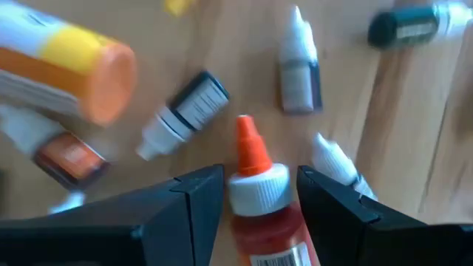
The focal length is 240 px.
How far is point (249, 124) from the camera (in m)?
0.104
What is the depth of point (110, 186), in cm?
11.8
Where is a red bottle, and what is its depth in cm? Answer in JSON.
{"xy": [271, 236], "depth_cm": 9.2}
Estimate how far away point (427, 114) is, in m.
0.132
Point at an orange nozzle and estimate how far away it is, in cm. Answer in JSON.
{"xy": [255, 162], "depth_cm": 10.0}
